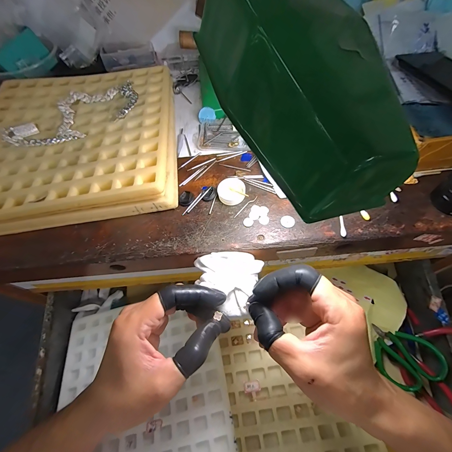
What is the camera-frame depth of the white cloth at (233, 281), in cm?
25.0
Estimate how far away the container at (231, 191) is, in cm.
28.0
